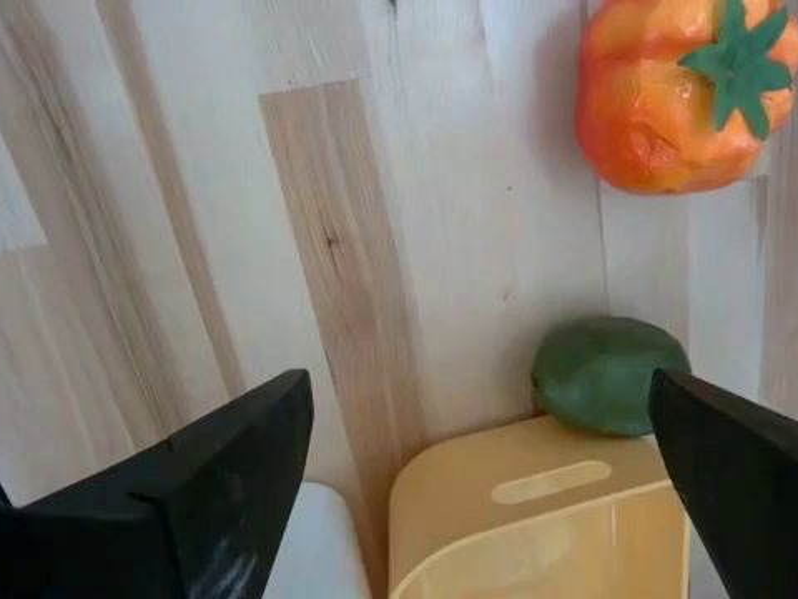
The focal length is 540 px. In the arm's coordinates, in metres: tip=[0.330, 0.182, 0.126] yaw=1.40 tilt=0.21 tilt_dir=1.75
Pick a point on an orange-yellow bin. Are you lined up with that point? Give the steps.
Orange-yellow bin: pixel (549, 516)
Going straight down, the gripper lands at: (399, 262)
Error right in the image ≈ 0.041 m
Error up in the image ≈ -0.075 m
Image right, in the arm's axes = (cos(yaw), sin(yaw)) = (cos(1.40), sin(1.40)) = (0.170, 0.985)
Image up, in the arm's axes = (-sin(yaw), cos(yaw)) = (-0.985, 0.170)
Move = error right · image right + error up · image up = 0.041 · (0.170, 0.985) + (-0.075) · (-0.985, 0.170) = (0.081, 0.028) m
New position = tip + move = (0.330, 0.182) + (0.081, 0.028) = (0.411, 0.210) m
Distance to move = √(0.081² + 0.028²) = 0.086 m
Lined up (within 0.02 m)? 0.086 ≥ 0.02, so no
